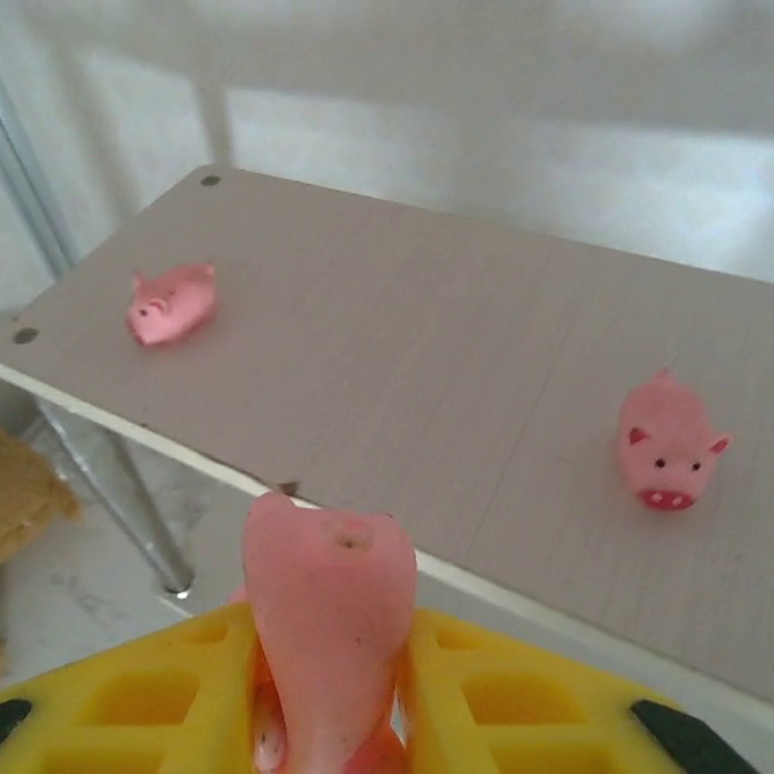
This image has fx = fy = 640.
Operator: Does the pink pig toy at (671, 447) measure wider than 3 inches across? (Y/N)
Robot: N
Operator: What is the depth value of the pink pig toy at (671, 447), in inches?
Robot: 8
